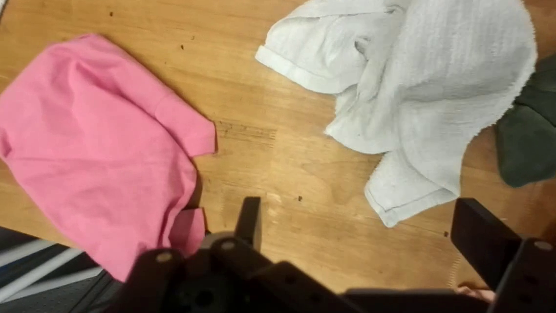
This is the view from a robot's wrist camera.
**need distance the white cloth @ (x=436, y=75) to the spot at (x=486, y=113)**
Around 4.7 cm

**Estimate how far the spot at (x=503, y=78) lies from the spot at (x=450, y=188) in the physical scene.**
Around 12.7 cm

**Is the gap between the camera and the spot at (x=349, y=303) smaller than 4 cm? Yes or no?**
No

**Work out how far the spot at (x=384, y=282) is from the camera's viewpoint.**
Around 40.3 cm

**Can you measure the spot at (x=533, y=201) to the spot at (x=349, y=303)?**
Around 35.3 cm

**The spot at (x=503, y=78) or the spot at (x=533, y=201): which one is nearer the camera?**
The spot at (x=503, y=78)

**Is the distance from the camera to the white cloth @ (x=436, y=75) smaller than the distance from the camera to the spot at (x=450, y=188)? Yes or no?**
Yes

